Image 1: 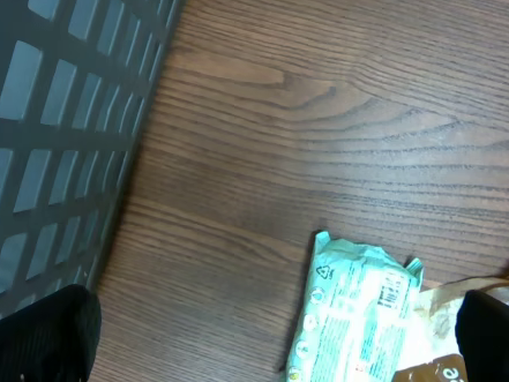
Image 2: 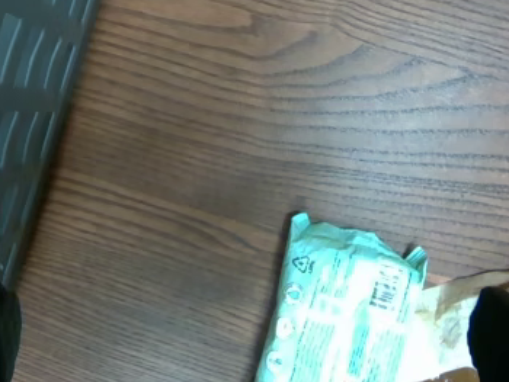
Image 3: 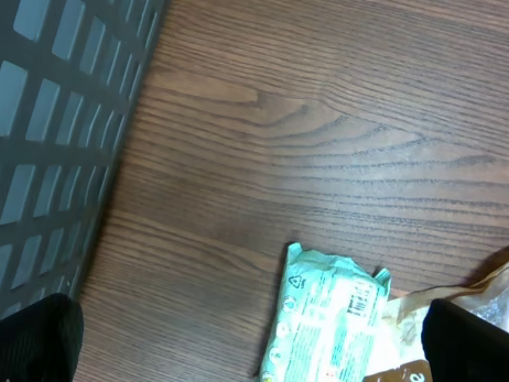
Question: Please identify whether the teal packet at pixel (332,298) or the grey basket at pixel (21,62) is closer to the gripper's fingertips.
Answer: The grey basket.

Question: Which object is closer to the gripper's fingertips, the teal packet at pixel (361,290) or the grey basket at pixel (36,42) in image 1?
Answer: The grey basket.

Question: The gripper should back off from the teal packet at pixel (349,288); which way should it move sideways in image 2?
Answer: Left.

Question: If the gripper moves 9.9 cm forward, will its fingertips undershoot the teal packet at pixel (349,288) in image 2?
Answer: Yes.

